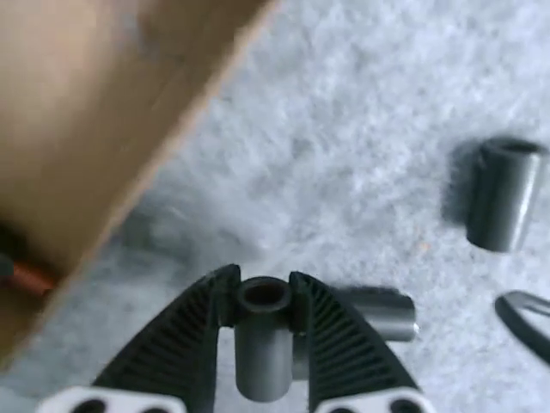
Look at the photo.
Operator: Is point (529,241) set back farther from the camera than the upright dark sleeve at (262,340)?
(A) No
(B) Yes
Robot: (B) Yes
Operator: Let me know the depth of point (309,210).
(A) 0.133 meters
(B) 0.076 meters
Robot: (A) 0.133 meters
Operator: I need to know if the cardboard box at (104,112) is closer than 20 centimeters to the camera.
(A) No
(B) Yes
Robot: (B) Yes
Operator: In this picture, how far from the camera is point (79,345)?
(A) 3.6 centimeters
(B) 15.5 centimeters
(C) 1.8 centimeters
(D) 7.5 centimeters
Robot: (B) 15.5 centimeters
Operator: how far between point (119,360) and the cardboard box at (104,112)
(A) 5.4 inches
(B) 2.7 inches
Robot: (B) 2.7 inches
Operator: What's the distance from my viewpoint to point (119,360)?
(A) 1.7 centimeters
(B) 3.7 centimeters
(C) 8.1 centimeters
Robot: (C) 8.1 centimeters
